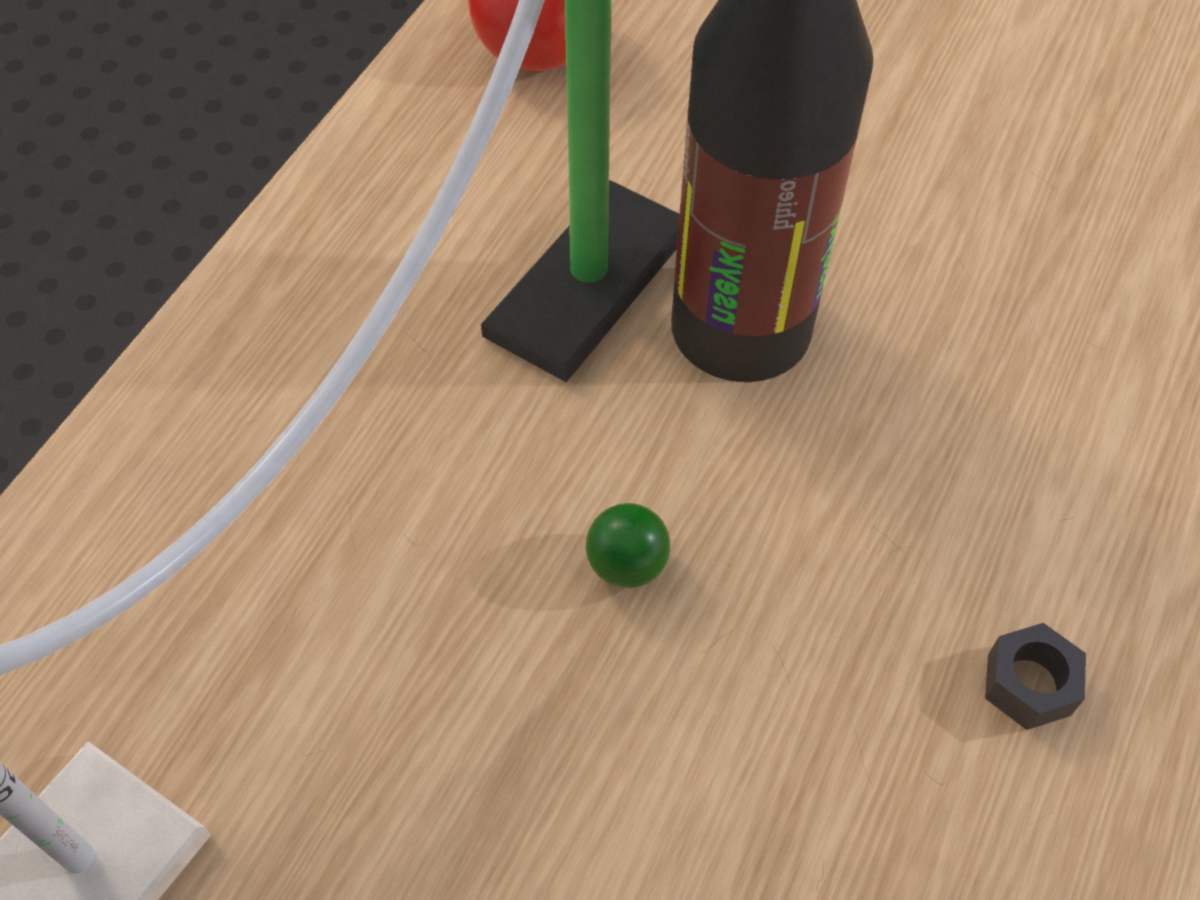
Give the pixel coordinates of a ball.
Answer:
(628, 545)

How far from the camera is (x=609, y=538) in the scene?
0.610 meters

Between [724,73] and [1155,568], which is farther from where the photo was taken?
[1155,568]

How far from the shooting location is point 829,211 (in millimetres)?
610

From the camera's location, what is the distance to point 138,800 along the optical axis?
56.7 centimetres

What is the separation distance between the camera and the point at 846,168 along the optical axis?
59.6cm

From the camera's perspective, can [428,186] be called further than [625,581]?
Yes

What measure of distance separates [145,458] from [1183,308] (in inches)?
21.83

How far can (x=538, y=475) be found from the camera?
2.203 feet

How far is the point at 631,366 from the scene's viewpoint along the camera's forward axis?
708 millimetres

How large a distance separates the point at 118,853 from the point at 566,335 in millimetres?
324

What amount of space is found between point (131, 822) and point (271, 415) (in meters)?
0.217

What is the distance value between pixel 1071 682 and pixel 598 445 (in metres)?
0.250

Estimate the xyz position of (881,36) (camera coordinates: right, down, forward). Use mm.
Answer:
(177, -261, 847)

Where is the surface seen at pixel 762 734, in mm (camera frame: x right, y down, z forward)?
(72, 127, 599)

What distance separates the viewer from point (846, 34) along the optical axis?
0.537m

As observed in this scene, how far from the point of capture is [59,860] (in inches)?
21.04
